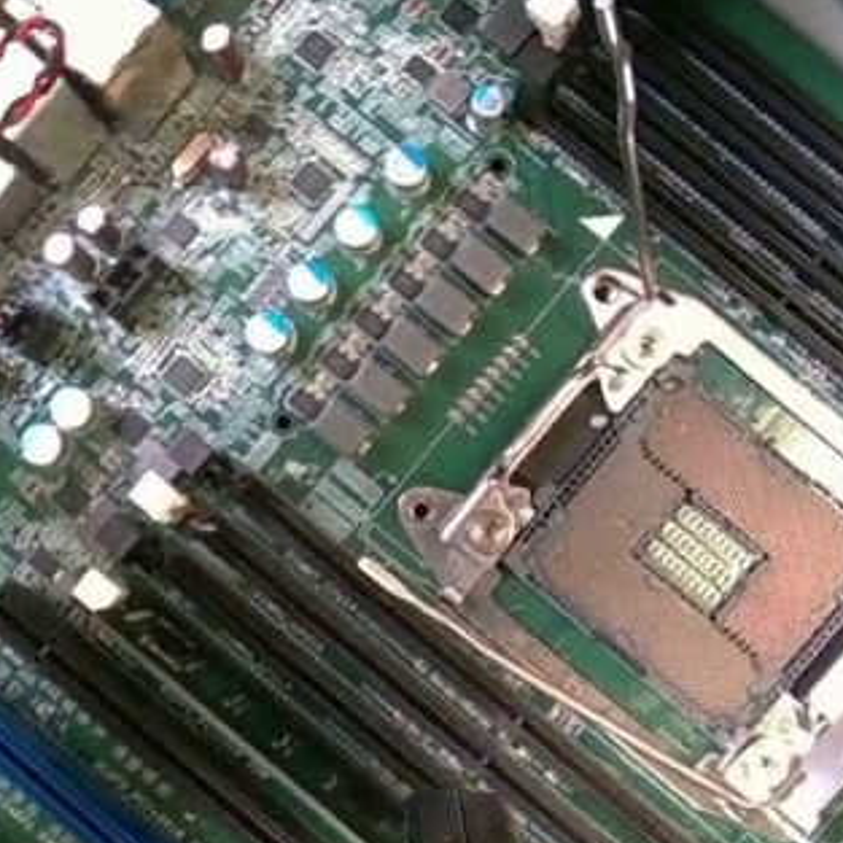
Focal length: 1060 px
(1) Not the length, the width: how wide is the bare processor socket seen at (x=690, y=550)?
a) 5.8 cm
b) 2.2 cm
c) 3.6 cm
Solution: a) 5.8 cm
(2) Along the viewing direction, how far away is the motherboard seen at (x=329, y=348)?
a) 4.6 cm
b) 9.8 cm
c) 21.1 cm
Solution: c) 21.1 cm
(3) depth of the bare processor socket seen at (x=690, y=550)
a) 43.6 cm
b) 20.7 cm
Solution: b) 20.7 cm
